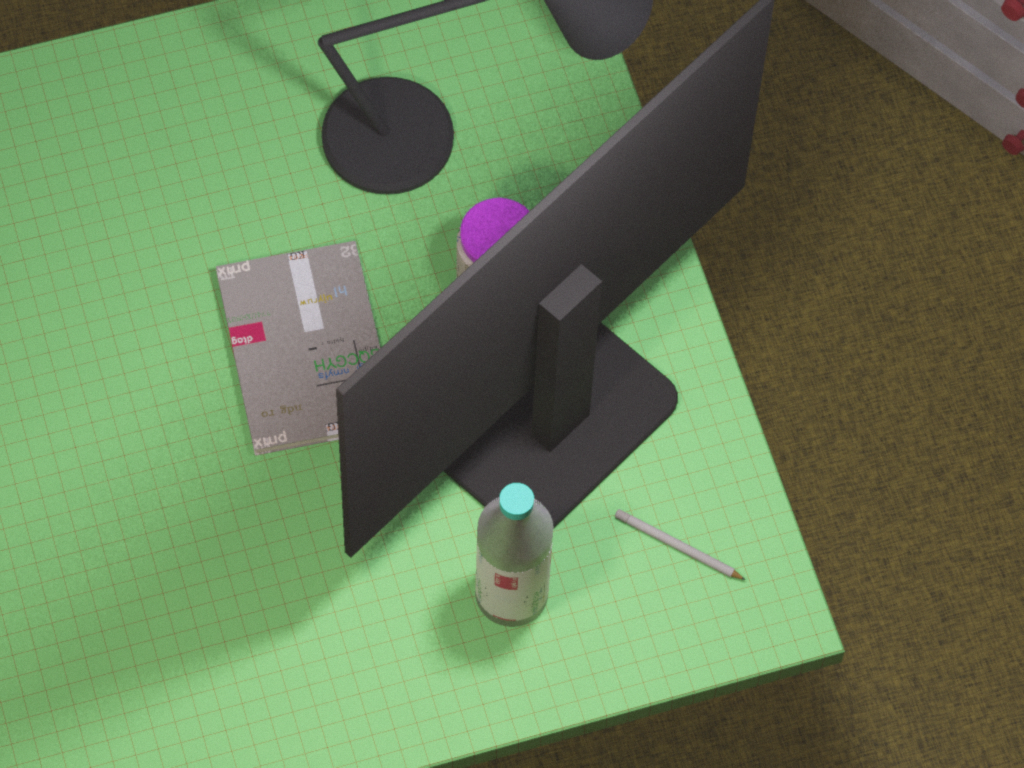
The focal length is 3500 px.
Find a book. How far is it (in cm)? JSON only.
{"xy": [297, 340], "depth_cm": 337.6}
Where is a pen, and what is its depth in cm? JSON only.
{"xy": [677, 544], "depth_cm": 329.2}
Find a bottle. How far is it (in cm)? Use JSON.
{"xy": [513, 557], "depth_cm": 312.5}
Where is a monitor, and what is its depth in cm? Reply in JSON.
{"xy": [540, 308], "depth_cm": 310.3}
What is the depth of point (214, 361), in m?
3.378
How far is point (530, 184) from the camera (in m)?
3.474
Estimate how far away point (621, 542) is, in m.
3.302
